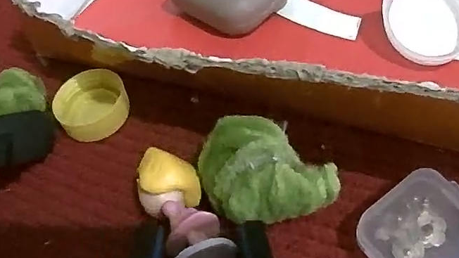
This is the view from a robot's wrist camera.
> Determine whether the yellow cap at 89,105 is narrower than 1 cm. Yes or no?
No.
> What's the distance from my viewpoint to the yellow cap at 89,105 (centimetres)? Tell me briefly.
The estimated depth of the yellow cap at 89,105 from the camera is 17.7 cm.
